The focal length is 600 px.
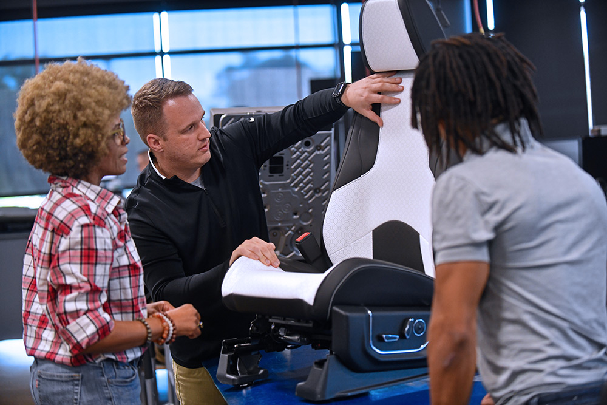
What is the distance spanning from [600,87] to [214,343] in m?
4.95

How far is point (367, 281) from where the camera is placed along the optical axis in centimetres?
120

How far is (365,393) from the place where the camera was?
4.08ft

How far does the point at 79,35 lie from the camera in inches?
272

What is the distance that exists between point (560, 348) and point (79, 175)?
811mm

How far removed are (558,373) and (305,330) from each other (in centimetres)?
58

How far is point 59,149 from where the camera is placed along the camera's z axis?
1.01 metres

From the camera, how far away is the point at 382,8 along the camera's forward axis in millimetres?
1632

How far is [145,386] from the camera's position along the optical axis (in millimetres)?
2348

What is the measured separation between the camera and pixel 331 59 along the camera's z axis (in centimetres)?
730

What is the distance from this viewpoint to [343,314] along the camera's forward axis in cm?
114

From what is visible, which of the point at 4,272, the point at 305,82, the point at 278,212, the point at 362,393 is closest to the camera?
the point at 362,393

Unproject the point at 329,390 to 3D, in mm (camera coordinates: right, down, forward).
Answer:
(51, 371, 1186)

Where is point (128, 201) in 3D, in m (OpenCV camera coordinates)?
(-0.50, 0.00, 1.72)

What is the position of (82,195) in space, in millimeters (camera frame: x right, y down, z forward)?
(-380, -13, 1032)

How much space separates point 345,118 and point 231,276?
221 cm

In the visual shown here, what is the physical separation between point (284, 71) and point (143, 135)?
227 inches

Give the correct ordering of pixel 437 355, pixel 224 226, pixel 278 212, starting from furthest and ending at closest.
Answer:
pixel 278 212, pixel 224 226, pixel 437 355

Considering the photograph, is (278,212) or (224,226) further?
(278,212)

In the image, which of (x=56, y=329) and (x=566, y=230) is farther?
(x=56, y=329)

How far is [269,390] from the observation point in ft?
4.31

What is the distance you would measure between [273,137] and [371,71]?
36cm

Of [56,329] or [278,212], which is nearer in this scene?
[56,329]
